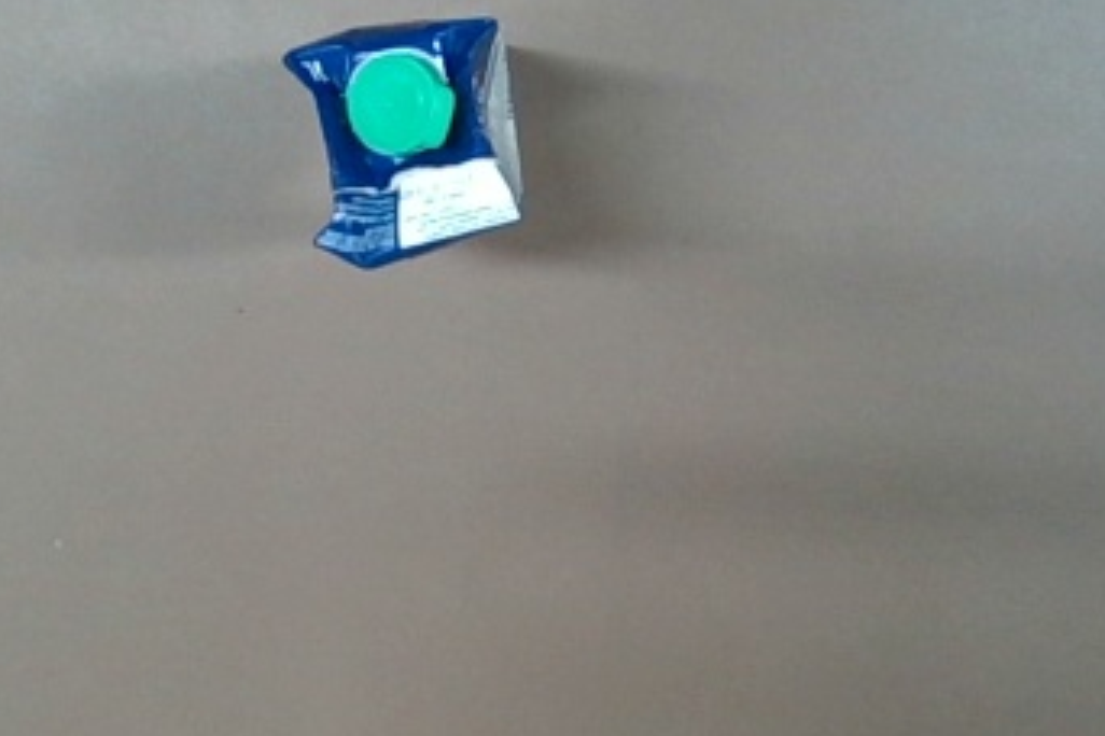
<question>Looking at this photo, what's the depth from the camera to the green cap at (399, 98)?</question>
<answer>38 cm</answer>
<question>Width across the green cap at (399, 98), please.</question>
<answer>3 cm</answer>
